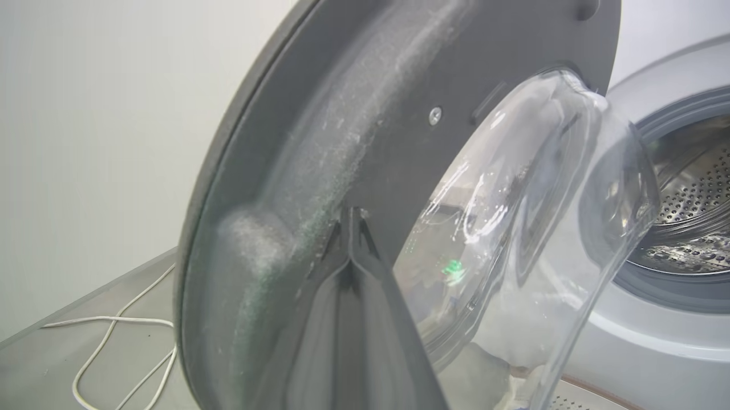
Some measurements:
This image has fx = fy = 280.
what depth is pixel x=637, y=350 at ~17.7in
Would you say pixel x=663, y=155 sits under 6in away from the camera? Answer yes or no. no
camera to pixel x=84, y=335 distance pls ~24.1in
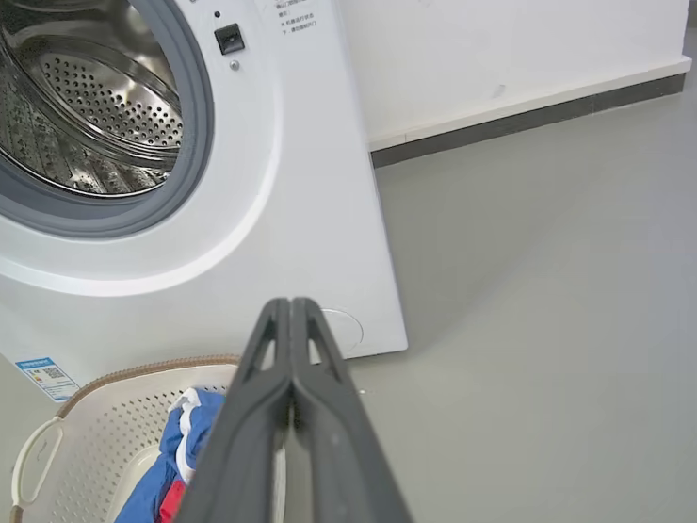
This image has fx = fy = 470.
what depth is pixel x=60, y=345 at ~25.0in
Would you say pixel x=214, y=40 sits under 7.6in away from the camera? Answer yes or no. no
camera to the white laundry basket at pixel x=59, y=450 distance pls ~21.0in
